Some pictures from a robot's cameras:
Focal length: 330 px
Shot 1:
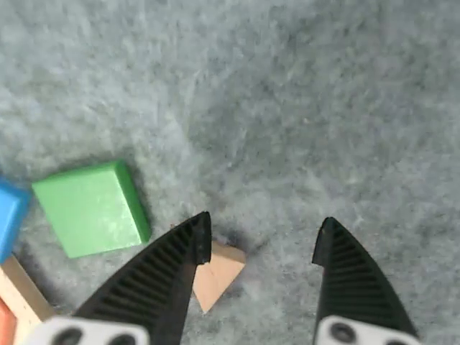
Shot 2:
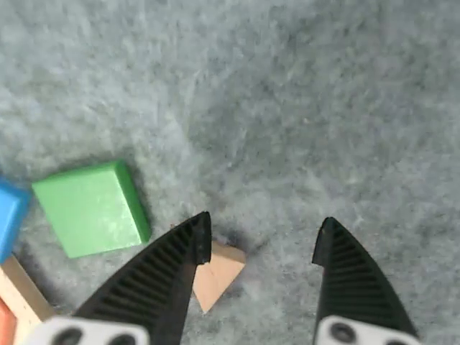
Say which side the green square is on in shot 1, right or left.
left

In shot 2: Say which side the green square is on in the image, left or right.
left

